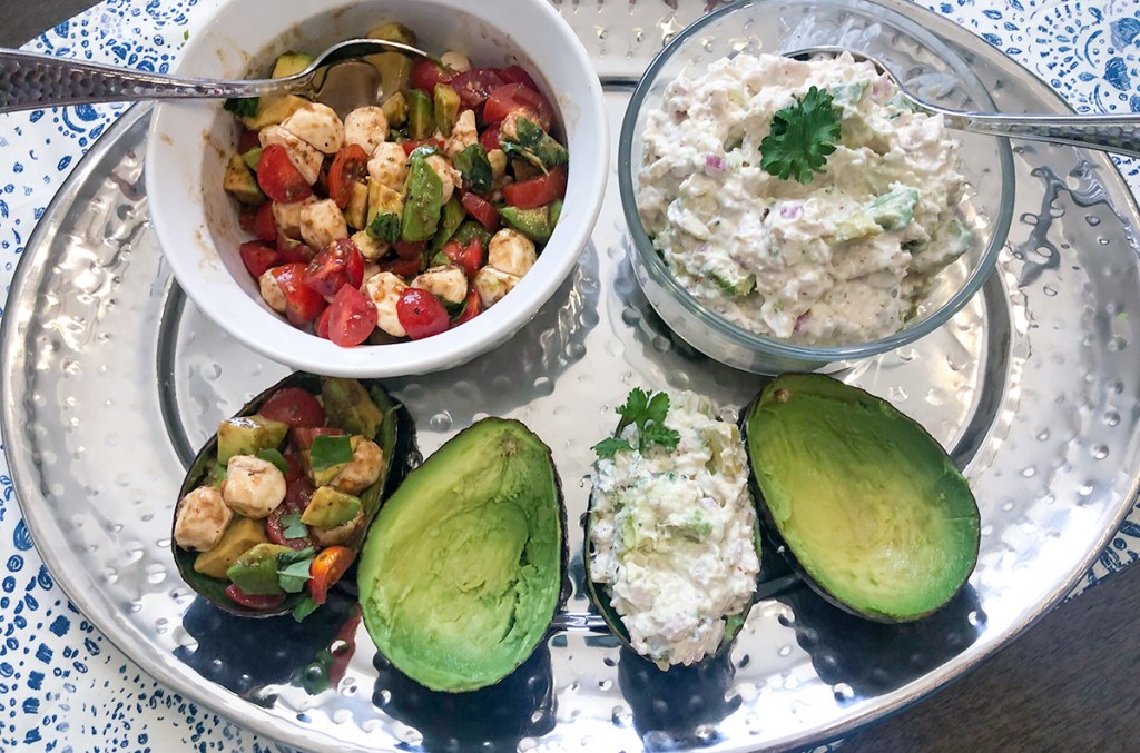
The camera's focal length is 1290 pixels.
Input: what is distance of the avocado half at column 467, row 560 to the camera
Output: 0.472 m
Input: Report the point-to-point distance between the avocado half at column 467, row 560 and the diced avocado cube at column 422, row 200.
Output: 0.132 m
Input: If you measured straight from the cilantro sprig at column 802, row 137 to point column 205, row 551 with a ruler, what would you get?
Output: 0.260 m
